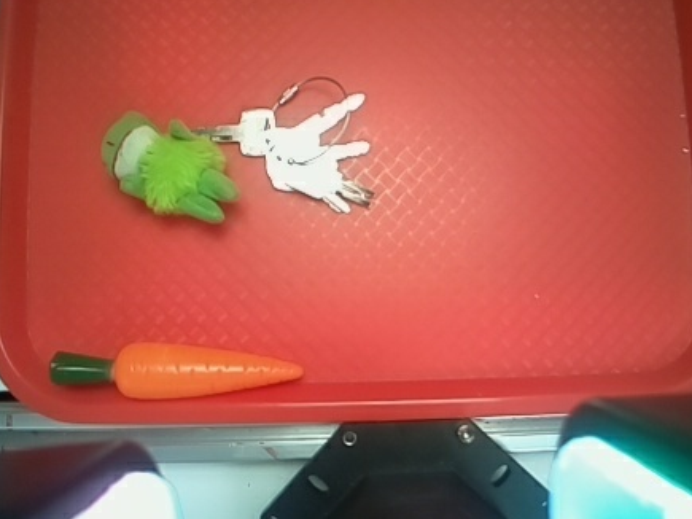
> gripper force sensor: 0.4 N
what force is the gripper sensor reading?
the gripper force sensor reads 0.4 N.
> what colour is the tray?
the tray is red.
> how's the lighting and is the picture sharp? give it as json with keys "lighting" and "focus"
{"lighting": "bright, with some overexposed spots", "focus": "slightly soft"}
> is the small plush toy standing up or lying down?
lying down
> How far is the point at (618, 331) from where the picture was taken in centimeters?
Around 28.1 centimetres.
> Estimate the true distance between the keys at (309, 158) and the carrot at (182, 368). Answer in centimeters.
Roughly 13.0 centimetres in a straight line.
